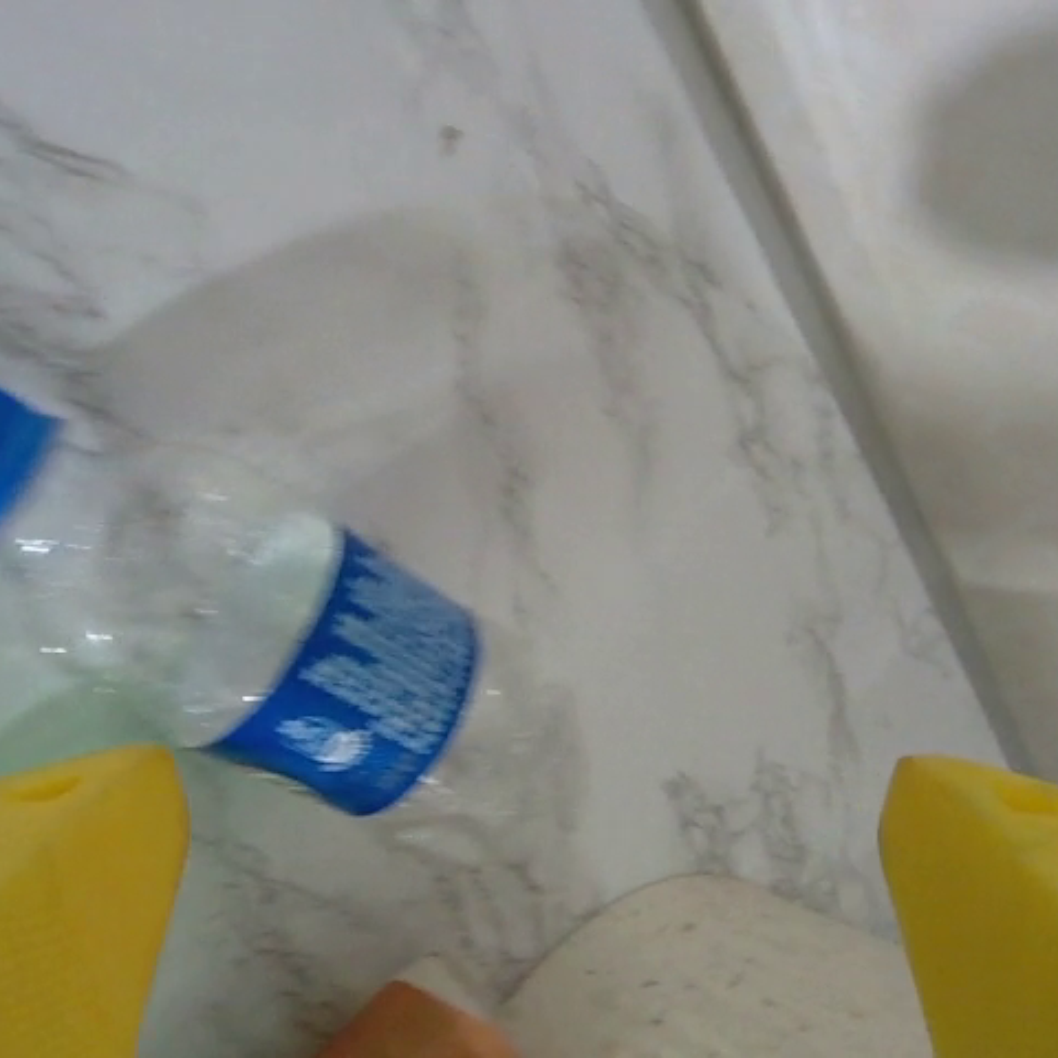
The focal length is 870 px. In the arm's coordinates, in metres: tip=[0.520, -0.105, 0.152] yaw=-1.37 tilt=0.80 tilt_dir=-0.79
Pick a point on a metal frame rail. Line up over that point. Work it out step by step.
Metal frame rail: at (869, 419)
Where the gripper would land: (148, 597)
Error right in the image ≈ 0.313 m
Error up in the image ≈ 0.044 m
Image right, in the arm's axes = (cos(yaw), sin(yaw)) = (cos(-1.37), sin(-1.37)) = (0.199, -0.980)
Image up, in the arm's axes = (-sin(yaw), cos(yaw)) = (0.980, 0.199)
Move = error right × image right + error up × image up = 0.313 × (0.199, -0.980) + 0.044 × (0.980, 0.199) = (0.105, -0.298) m
Goal = tip + move = (0.520, -0.105) + (0.105, -0.298) = (0.625, -0.403) m
Length of the move = √(0.105² + (-0.298)²) = 0.316 m
Lined up before the move (within 0.02 m)? 0.316 ≥ 0.02, so no
